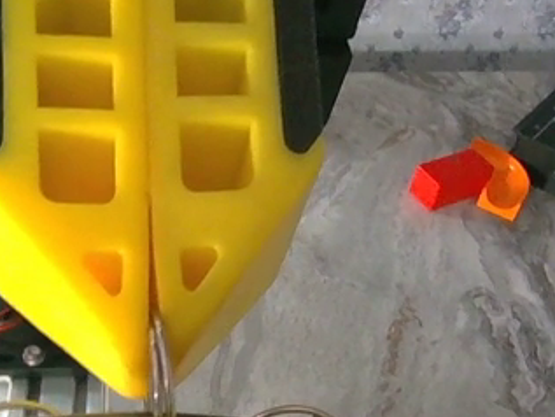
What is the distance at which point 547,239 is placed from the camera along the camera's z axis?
1.882 ft

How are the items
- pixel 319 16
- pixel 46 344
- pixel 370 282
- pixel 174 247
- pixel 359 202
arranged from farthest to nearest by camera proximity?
pixel 359 202 → pixel 370 282 → pixel 46 344 → pixel 319 16 → pixel 174 247

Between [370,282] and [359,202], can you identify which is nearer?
[370,282]

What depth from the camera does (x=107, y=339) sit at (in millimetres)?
87

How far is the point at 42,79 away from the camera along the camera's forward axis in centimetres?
9.4

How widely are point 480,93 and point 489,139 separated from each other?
7.7 centimetres

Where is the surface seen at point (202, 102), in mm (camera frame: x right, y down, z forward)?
(-11, -15, 96)

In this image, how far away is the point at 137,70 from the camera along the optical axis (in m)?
0.095

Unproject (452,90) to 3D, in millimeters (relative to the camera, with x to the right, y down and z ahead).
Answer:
(177, -120, 726)

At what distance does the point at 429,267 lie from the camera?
21.09 inches

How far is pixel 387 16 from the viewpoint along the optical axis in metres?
0.764

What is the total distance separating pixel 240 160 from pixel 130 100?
18 millimetres

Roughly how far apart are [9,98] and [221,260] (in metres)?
0.036

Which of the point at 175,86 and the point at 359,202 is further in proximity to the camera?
the point at 359,202

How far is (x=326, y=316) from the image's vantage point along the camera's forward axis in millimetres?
489

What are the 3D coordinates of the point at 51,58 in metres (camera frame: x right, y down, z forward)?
(-0.031, -0.021, 0.093)

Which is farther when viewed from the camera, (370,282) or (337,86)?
(370,282)

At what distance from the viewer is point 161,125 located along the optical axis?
9.4 cm

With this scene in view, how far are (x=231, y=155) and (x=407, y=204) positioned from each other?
50.0 cm

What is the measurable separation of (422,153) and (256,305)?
0.244 metres

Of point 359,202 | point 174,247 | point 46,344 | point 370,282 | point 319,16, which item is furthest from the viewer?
point 359,202

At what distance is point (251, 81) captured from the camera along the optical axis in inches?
3.91

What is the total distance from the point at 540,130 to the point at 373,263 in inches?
8.03
